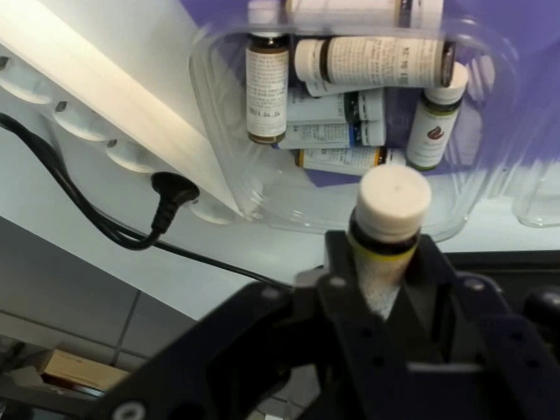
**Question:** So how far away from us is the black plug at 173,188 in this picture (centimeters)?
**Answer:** 36.9

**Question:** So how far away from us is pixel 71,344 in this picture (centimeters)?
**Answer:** 125.1

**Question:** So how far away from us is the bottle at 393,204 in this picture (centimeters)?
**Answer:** 13.6

